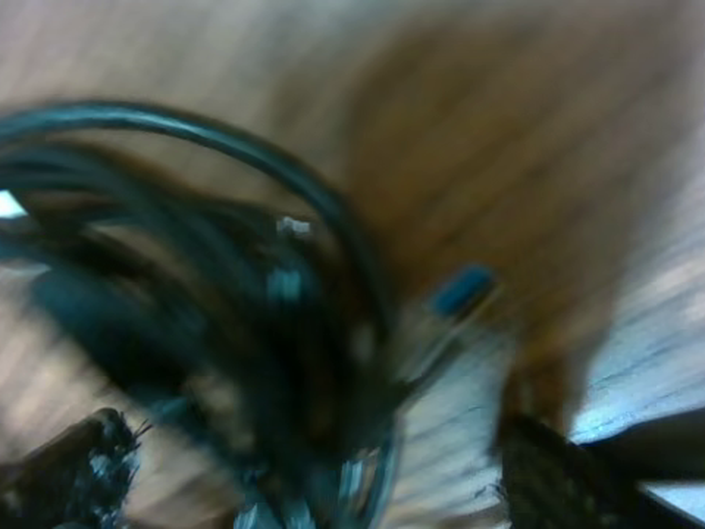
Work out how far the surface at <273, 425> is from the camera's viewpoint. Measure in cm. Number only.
10.3
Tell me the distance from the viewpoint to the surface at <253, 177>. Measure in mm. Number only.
86
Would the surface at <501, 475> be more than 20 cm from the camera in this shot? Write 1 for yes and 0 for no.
0
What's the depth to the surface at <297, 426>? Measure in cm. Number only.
10.3
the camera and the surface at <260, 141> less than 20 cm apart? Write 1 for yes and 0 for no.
1
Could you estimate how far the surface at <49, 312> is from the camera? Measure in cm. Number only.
10.4
